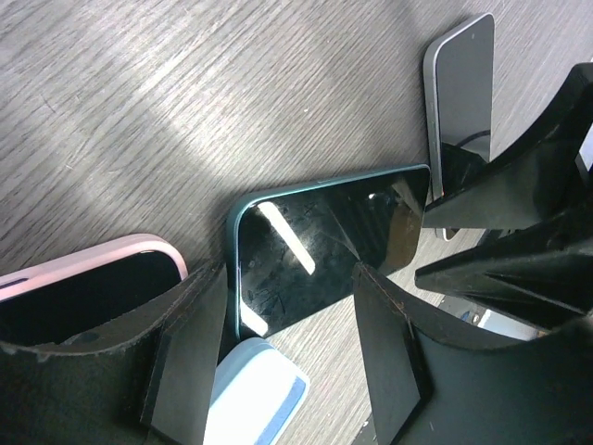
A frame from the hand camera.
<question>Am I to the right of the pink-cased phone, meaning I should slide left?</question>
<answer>Yes</answer>
